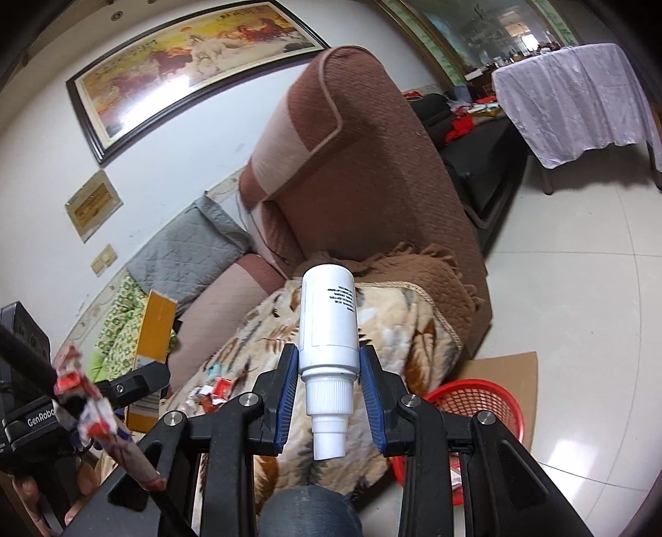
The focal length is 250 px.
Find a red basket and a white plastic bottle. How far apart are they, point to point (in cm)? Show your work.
Red basket: pixel (476, 397), depth ≈ 35.1 cm
White plastic bottle: pixel (329, 318), depth ≈ 12.0 cm
Difference in the image plane ≈ 31.1 cm
Depth difference = 35.1 - 12.0 = 23.1 cm
Total distance = √(difference in the image plane² + depth difference²) = √(31.1² + 23.1²) = 38.7 cm
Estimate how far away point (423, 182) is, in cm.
50.4
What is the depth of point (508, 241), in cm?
99.2
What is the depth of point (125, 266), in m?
0.957
